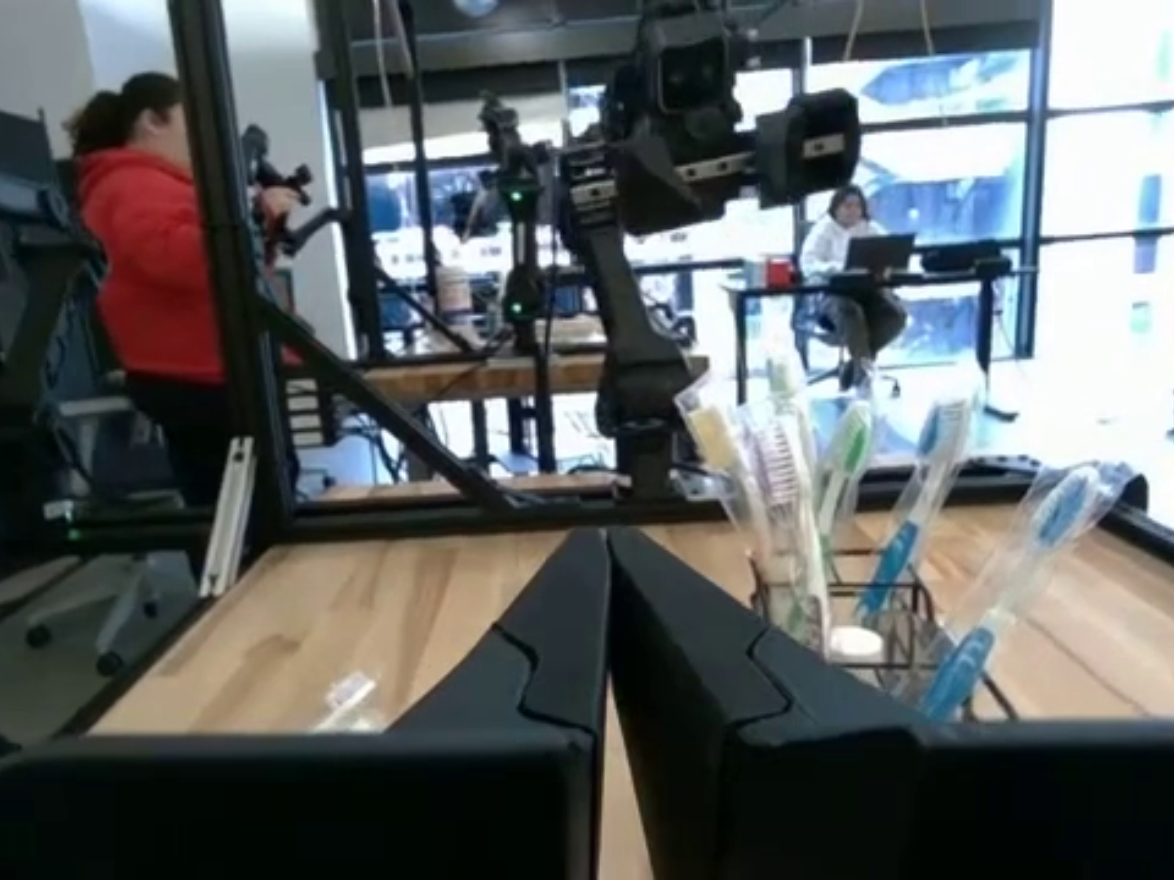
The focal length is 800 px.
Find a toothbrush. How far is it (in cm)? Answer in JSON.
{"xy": [945, 431], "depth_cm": 32.3}
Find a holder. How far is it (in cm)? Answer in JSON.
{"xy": [913, 627], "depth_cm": 32.7}
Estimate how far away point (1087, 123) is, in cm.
406.7
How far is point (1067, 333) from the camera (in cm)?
423.2
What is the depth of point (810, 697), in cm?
6.1
